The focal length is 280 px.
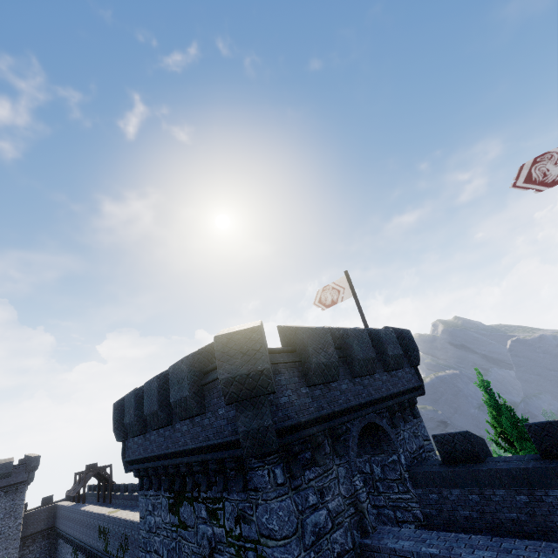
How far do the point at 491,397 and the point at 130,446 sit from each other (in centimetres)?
1815

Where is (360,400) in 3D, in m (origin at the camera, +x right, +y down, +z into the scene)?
(2.94, 4.39, 10.07)

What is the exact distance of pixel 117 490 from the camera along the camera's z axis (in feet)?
115

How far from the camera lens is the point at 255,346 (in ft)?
25.0

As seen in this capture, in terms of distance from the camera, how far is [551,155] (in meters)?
10.5

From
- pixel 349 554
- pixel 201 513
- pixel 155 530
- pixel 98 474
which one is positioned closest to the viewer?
pixel 349 554

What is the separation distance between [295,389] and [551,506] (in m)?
7.75

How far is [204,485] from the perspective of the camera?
8.73 meters

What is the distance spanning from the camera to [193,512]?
9.29m

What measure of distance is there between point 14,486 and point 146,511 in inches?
1659

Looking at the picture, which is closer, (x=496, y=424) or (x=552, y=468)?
(x=552, y=468)

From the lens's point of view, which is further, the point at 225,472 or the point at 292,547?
the point at 225,472

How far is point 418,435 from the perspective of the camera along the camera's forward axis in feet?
40.9

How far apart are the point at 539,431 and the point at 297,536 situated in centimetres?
791

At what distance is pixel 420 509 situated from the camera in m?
10.1

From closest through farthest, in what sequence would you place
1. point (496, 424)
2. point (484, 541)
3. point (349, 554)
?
1. point (484, 541)
2. point (349, 554)
3. point (496, 424)

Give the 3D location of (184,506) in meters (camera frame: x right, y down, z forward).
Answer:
(-3.30, 7.92, 9.73)

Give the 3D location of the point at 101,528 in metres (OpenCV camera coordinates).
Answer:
(-15.24, 21.46, 23.97)

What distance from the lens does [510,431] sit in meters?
13.6

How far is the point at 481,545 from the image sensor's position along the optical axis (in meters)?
6.38

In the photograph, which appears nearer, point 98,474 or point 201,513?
point 201,513

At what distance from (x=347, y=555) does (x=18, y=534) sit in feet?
168

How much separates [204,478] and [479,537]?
748cm
